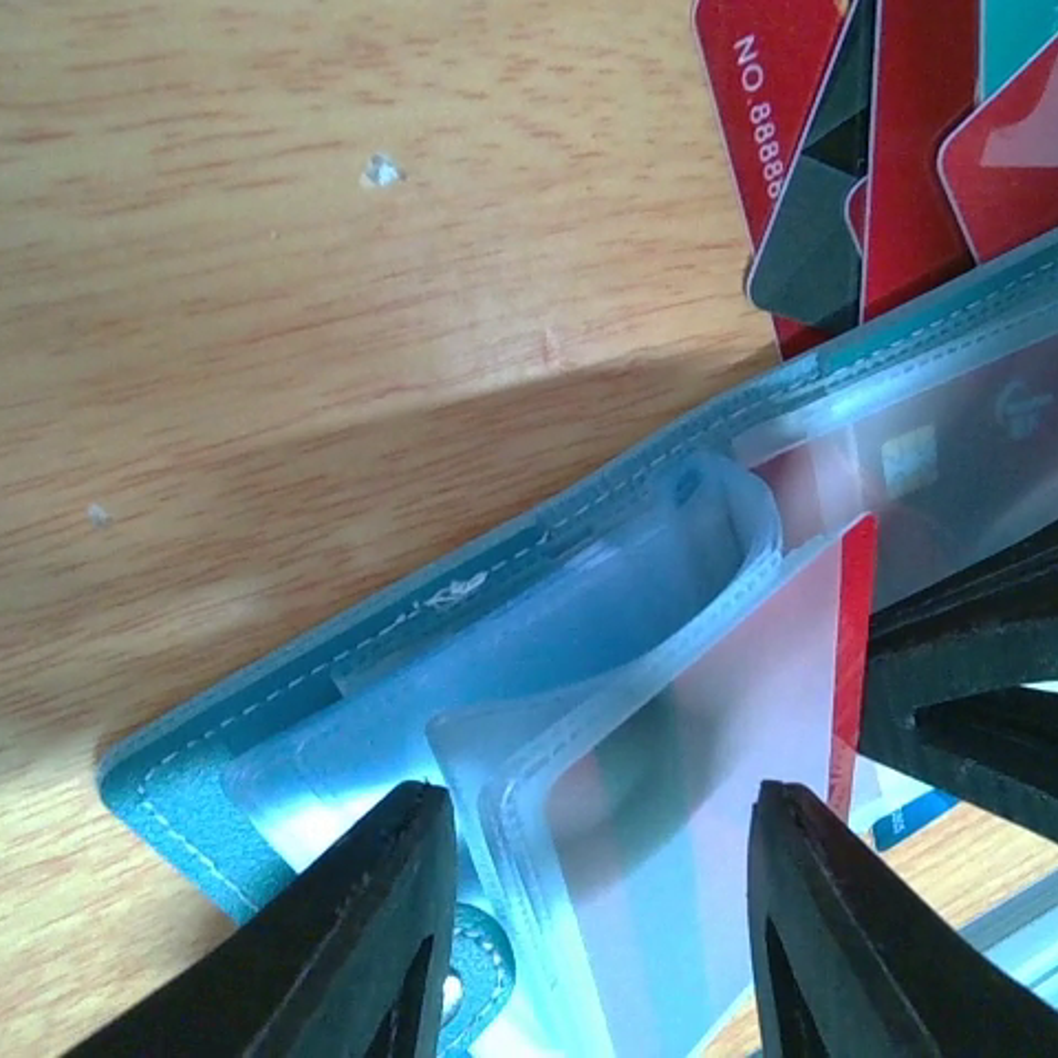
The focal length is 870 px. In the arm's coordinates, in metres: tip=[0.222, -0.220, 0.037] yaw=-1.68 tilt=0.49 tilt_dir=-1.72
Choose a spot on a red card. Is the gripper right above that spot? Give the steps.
Red card: at (929, 42)
Where the gripper would land: (602, 827)
Error right in the image ≈ 0.056 m
Error up in the image ≈ 0.079 m
Image right, in the arm's axes = (cos(yaw), sin(yaw)) = (cos(-1.68), sin(-1.68)) = (-0.109, -0.994)
Image up, in the arm's axes = (-sin(yaw), cos(yaw)) = (0.994, -0.109)
Move = error right × image right + error up × image up = 0.056 × (-0.109, -0.994) + 0.079 × (0.994, -0.109) = (0.072, -0.064) m
Goal = tip + move = (0.222, -0.220) + (0.072, -0.064) = (0.294, -0.284) m
Distance to move = √(0.072² + (-0.064)²) = 0.096 m
Lined up (within 0.02 m)? 0.096 ≥ 0.02, so no
